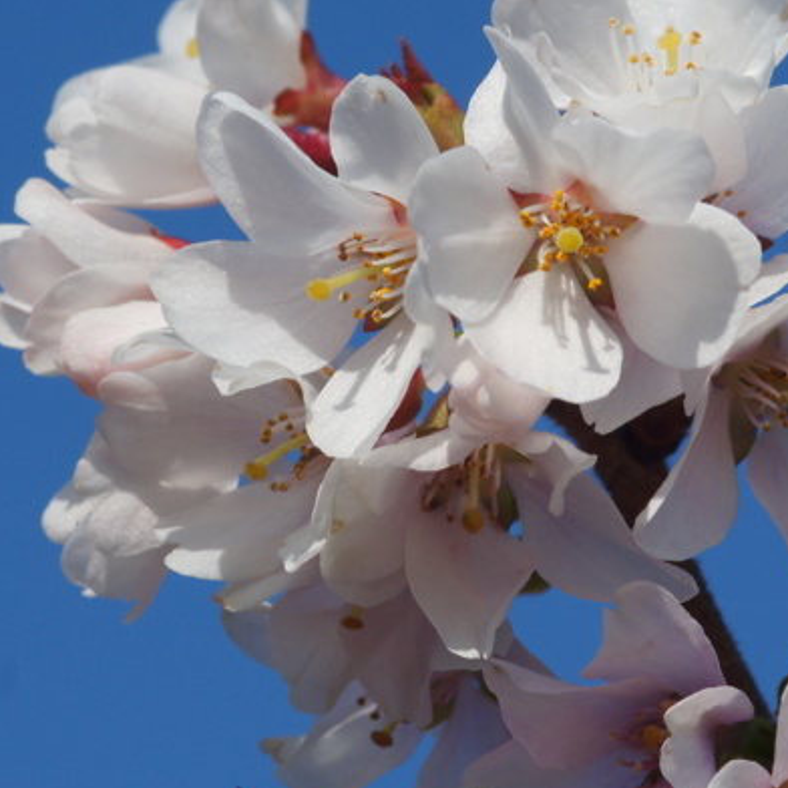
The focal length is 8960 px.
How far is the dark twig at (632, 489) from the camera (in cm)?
93.8
